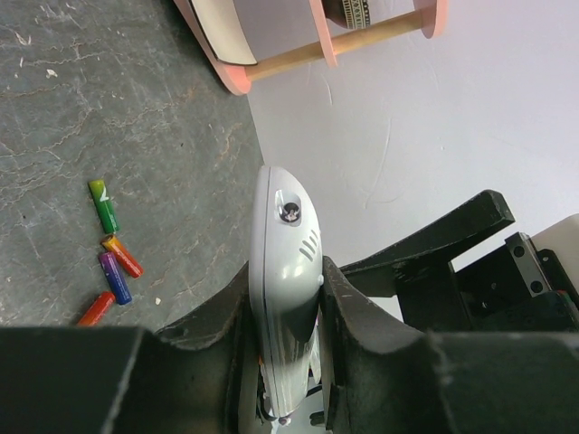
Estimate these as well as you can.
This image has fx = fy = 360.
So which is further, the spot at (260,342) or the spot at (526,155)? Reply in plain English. Probably the spot at (526,155).
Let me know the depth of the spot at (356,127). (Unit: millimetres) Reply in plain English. It's roughly 745 mm from the lens.
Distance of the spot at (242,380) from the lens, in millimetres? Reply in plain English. Maybe 85 mm.
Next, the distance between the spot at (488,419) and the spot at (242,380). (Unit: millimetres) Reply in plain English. 67 mm
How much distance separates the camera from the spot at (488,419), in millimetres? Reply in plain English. Close to 29 mm.
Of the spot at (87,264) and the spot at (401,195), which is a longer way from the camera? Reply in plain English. The farther one is the spot at (401,195).
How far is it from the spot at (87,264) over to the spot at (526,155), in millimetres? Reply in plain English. About 781 mm apart.
